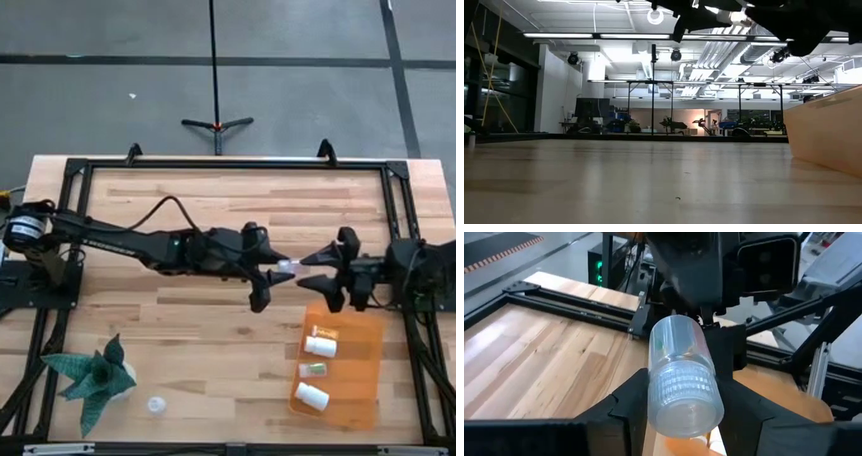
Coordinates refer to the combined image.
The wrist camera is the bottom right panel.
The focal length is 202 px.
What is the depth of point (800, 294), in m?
1.725
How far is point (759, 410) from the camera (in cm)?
6.4
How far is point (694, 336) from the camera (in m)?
0.109
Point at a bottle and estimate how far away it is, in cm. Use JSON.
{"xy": [681, 381], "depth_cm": 8.4}
